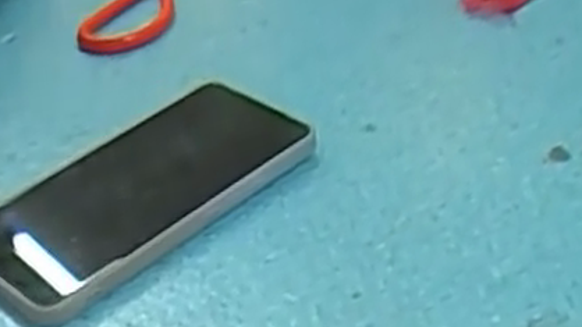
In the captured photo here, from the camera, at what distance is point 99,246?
44.7 cm

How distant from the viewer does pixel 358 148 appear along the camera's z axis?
0.509 meters

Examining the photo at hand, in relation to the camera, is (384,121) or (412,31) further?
(412,31)

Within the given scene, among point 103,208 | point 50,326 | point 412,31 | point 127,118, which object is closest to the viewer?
point 50,326

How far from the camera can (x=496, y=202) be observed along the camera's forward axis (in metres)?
0.472

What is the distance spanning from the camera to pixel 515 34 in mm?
591

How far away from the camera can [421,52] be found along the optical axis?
570mm

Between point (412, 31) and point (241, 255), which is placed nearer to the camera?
point (241, 255)

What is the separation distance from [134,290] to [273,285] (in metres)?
0.058

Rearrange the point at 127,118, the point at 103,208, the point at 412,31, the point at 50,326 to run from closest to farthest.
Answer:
1. the point at 50,326
2. the point at 103,208
3. the point at 127,118
4. the point at 412,31

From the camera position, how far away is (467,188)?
48.0 cm

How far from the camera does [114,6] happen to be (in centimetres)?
63.6

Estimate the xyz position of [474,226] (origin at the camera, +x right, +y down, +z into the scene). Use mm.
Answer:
(78, 27, 460)

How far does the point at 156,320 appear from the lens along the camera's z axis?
1.384 ft

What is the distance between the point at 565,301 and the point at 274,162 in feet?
0.468

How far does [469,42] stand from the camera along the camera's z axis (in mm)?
581

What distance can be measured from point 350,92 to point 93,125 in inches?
5.17

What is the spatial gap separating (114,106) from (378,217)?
0.156 metres

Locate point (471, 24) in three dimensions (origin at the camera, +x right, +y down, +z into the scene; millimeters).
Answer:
(99, -77, 596)

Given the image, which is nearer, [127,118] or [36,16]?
[127,118]

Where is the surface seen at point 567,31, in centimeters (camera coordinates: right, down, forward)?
(15.0, -7.2, 59.3)

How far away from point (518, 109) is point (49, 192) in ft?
0.759

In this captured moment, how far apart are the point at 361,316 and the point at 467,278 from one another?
0.158ft
